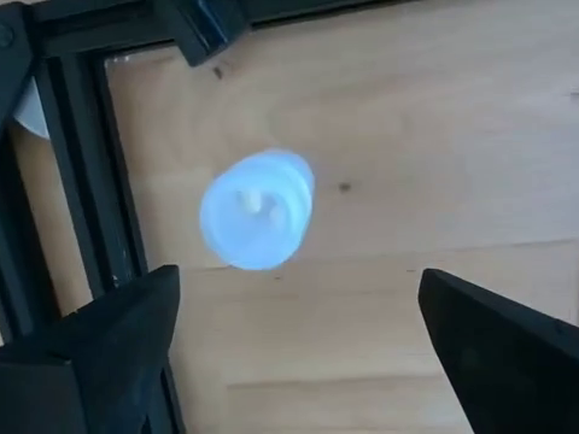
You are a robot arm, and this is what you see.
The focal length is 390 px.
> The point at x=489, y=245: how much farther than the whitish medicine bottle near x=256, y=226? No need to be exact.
Roughly 55 mm.
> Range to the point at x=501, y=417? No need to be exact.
Roughly 78 mm.
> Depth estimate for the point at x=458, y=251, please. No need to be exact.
Roughly 173 mm.
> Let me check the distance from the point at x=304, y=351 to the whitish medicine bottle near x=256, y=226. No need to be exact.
Roughly 101 mm.
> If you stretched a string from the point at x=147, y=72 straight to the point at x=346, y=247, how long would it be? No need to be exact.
Roughly 116 mm.
